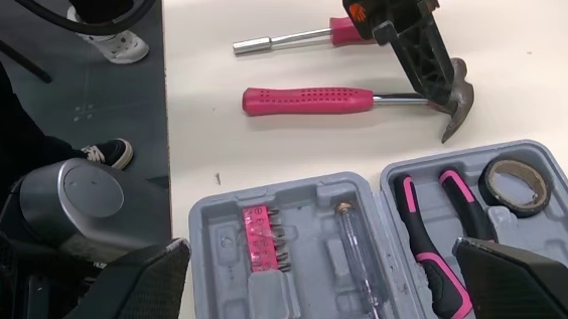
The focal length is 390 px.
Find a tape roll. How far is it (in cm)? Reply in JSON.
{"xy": [498, 167], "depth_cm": 26.8}
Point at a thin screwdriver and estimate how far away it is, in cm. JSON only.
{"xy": [343, 33], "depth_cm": 34.3}
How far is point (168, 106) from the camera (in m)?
0.338
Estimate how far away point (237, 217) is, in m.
0.269
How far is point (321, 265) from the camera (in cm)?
24.8
